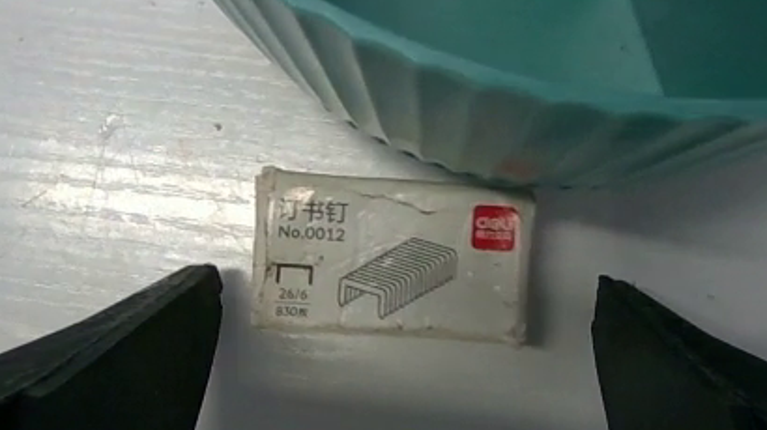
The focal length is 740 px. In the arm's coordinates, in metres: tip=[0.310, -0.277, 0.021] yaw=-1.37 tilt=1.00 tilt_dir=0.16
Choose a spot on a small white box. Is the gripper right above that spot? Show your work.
Small white box: at (358, 255)
Going straight down, the gripper lands at: (400, 292)
Offset right in the image ~ -0.008 m
Offset up in the image ~ 0.007 m
Image right, in the arm's axes = (cos(yaw), sin(yaw)) = (cos(-1.37), sin(-1.37)) = (0.199, -0.980)
Image up, in the arm's axes = (-sin(yaw), cos(yaw)) = (0.980, 0.199)
Move = offset right * image right + offset up * image up = -0.008 * (0.199, -0.980) + 0.007 * (0.980, 0.199) = (0.005, 0.009) m
Goal = tip + move = (0.310, -0.277) + (0.005, 0.009) = (0.315, -0.268) m
Distance to move = sqrt(0.005**2 + 0.009**2) = 0.010 m
Lined up (within 0.02 m)? 0.010 < 0.02, so yes
